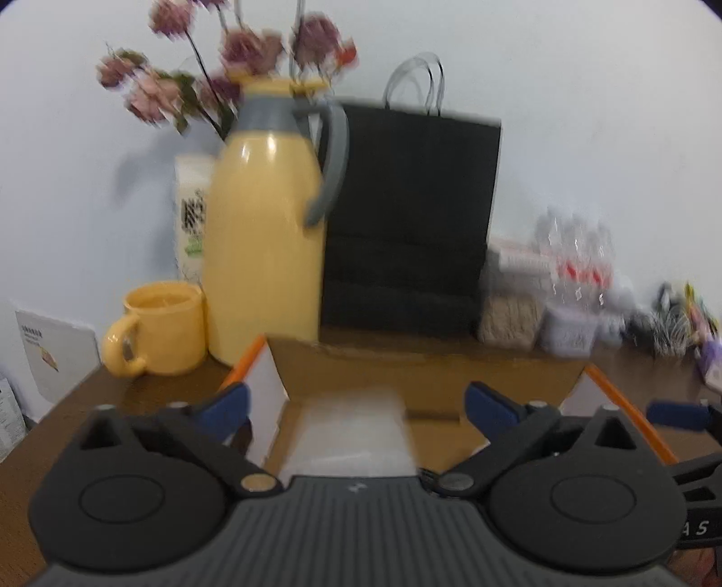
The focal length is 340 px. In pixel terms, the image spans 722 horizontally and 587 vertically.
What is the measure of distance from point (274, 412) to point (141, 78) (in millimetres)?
411

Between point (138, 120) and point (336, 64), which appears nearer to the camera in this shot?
point (336, 64)

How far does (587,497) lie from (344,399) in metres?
0.273

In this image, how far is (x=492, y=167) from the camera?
409 mm

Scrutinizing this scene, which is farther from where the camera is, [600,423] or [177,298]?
[177,298]

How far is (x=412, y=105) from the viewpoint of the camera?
0.491 meters

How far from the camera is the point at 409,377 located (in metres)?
0.296

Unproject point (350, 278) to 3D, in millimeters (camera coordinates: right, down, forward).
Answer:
(-10, -33, 476)

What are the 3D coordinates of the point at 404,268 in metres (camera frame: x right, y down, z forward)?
(0.064, -0.046, 0.469)

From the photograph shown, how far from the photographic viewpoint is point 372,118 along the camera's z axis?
41.4cm

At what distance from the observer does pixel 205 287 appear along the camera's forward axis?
34.6 cm

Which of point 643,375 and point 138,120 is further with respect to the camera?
point 138,120

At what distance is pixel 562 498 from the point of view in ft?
0.155

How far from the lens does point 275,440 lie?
25.8 cm

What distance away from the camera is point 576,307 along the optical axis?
20.65 inches

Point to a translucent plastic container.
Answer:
(352, 428)

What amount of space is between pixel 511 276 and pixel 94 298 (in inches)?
33.88

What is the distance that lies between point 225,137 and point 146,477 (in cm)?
46.1

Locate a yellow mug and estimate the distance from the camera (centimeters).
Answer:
[158, 330], 30.1 centimeters
